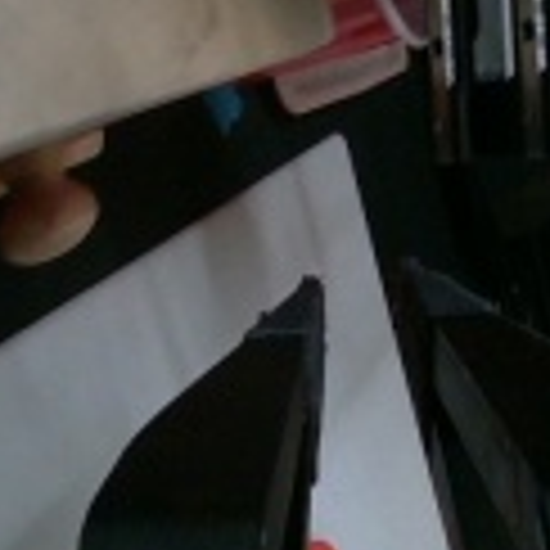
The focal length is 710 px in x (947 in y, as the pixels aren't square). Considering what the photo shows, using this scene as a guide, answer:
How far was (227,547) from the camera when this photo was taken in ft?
0.243

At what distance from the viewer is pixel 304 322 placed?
12.0cm

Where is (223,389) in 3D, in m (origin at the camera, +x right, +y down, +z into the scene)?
(-0.007, 0.012, 0.100)

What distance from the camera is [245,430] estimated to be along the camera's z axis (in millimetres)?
90

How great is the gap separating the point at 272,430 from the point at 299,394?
1.8cm

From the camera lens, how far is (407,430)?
0.396 metres

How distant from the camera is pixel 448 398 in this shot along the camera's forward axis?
10.7 cm

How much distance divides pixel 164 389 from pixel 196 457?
173 mm

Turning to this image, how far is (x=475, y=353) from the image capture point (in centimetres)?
10.0

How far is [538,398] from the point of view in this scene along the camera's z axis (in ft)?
0.284

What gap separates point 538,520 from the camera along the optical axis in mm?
74

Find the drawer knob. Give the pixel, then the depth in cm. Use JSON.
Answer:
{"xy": [56, 205], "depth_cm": 18.9}

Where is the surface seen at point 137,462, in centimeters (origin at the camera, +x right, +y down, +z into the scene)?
(-1.6, 1.6, 8.6)
